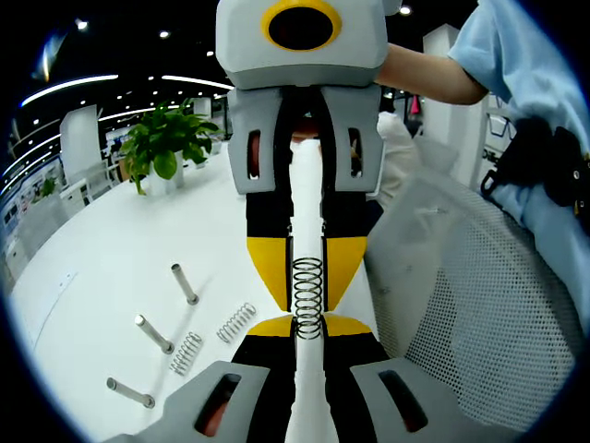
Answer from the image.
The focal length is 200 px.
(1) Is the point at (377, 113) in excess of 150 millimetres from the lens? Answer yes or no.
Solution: no
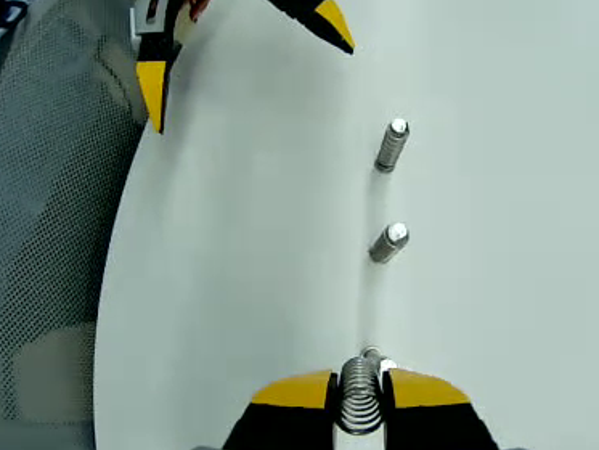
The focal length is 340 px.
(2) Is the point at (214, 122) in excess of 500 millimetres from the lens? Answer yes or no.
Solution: no
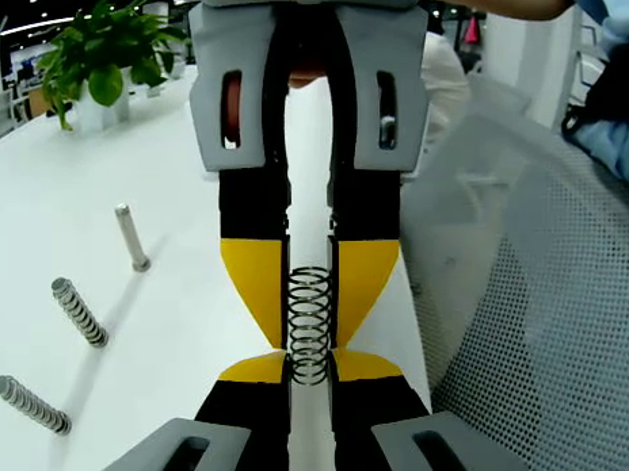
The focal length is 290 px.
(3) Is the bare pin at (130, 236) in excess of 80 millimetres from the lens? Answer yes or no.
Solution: yes
